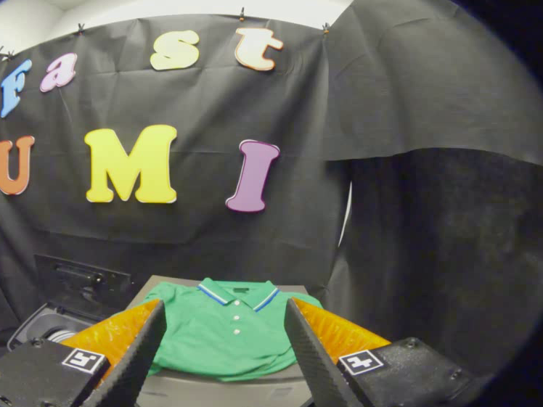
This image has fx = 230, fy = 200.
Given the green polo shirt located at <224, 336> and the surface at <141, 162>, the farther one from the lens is the surface at <141, 162>.
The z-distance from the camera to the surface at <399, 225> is 541 millimeters.
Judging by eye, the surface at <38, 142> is 556 millimeters from the camera.
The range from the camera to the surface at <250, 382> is 214 millimeters.
